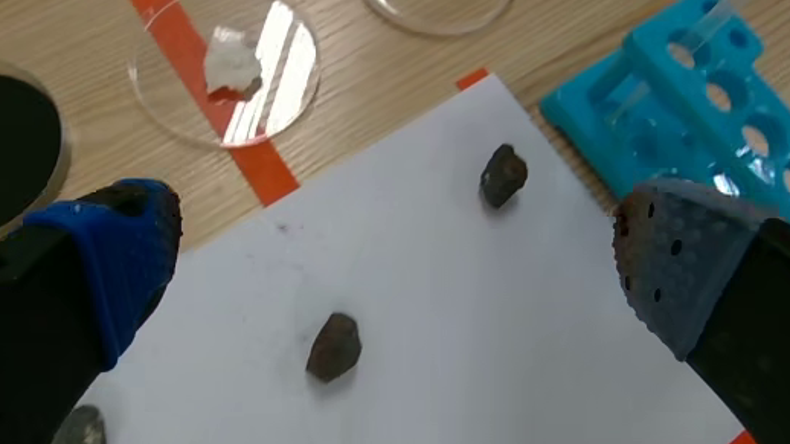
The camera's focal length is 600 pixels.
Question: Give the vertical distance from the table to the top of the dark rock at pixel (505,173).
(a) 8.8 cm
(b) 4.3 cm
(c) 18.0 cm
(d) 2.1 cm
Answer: (d)

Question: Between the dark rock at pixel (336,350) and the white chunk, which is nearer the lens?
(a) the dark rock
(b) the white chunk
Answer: (a)

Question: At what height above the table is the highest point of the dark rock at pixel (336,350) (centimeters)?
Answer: 2.0 cm

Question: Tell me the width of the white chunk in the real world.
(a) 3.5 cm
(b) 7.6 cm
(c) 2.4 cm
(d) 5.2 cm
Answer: (c)

